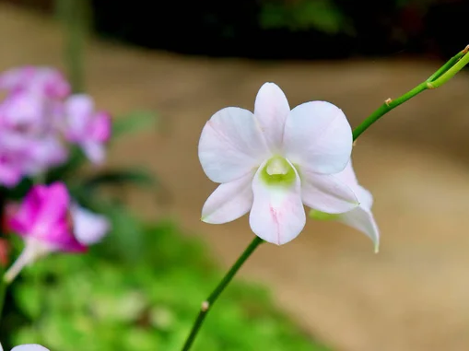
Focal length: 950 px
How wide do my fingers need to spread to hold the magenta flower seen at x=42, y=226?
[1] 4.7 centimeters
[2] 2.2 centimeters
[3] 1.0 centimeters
1

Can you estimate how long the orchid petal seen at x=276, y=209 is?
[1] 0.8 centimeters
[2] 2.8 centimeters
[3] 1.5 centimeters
2

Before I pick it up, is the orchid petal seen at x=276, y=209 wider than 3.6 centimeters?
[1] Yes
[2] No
2

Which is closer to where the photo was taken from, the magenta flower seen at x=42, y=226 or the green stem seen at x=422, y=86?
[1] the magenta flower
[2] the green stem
2

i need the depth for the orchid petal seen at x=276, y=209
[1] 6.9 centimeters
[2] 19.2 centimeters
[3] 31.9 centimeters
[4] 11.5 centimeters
3

